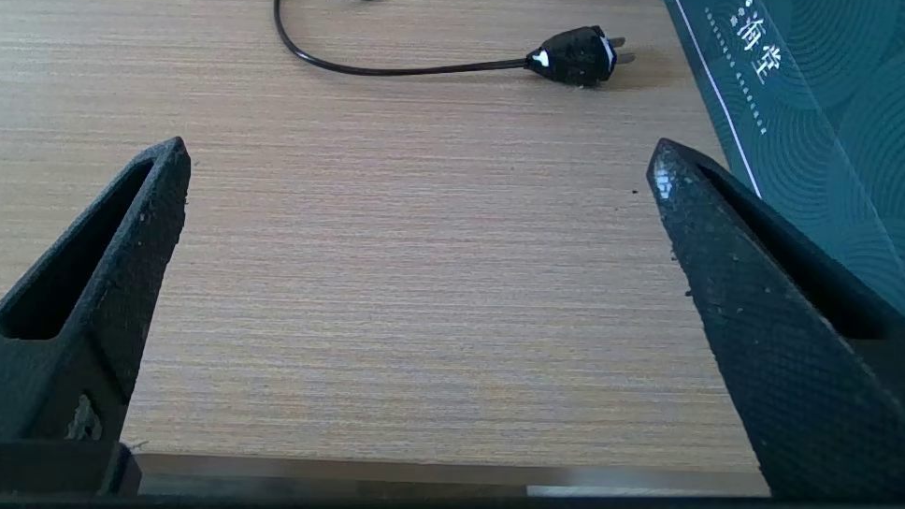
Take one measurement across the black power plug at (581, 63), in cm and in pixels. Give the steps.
Physical size ≈ 3.3 cm
Opposite edges: (566, 32), (592, 86)
Size in pixels = sqrt((592 - 566)^2 + (86 - 32)^2) = 60 px
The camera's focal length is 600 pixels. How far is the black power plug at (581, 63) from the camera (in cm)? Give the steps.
Distance from the camera = focal length * physical size / size in pixels = 600 * 3.3 / 60 = 33.0 cm
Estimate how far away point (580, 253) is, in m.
0.283
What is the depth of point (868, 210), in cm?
23.7
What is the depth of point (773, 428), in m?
0.080
